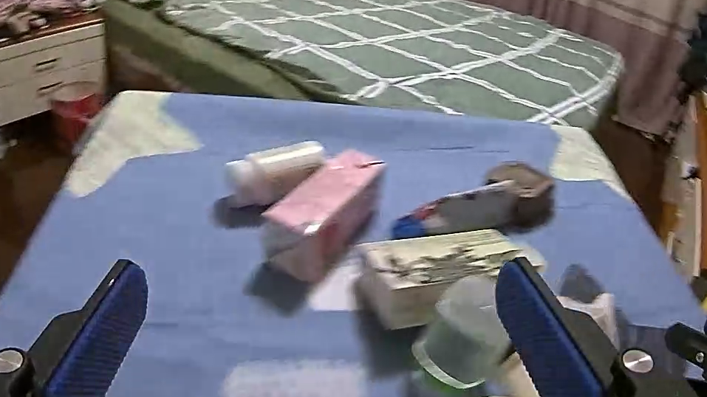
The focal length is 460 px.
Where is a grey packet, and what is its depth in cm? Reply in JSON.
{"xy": [456, 210], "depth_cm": 38.3}
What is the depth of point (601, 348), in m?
0.07
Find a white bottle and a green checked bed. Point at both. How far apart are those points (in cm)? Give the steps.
White bottle: pixel (275, 167), depth ≈ 39.3 cm
Green checked bed: pixel (380, 26), depth ≈ 178.3 cm
Offset across the image ≈ 58.1 cm
Depth offset = 178.3 - 39.3 = 139.0 cm
Total distance = √(offset across the image² + depth offset²) = √(58.1² + 139.0²) = 150.7 cm
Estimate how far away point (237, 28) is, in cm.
155.0
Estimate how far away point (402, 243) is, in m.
0.33
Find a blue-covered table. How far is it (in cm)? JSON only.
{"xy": [173, 221], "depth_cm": 37.8}
